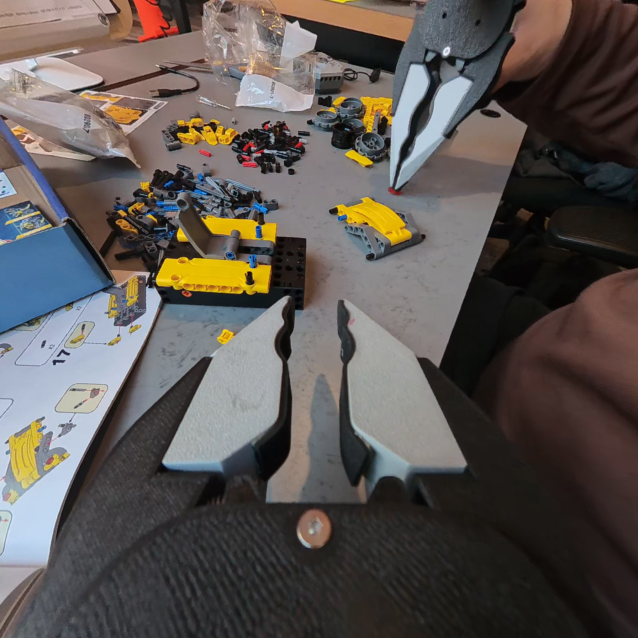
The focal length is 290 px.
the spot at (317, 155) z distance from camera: 37.4 cm
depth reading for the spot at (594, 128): 31.8 cm
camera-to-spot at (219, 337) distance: 19.5 cm
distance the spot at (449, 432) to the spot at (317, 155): 38.6 cm
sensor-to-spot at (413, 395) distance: 8.0 cm
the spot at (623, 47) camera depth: 27.1 cm
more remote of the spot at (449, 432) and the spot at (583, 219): The spot at (583, 219)
